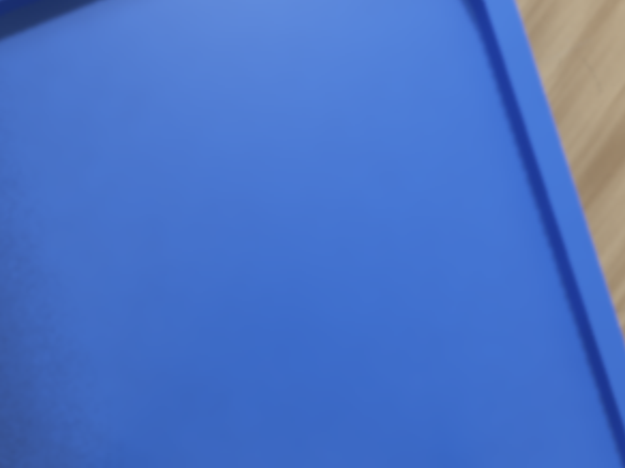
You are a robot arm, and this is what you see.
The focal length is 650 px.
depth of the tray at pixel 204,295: 0.132 m
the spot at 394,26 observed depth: 0.130 m
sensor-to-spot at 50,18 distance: 0.128 m
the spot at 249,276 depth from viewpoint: 0.132 m
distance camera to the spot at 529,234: 0.133 m
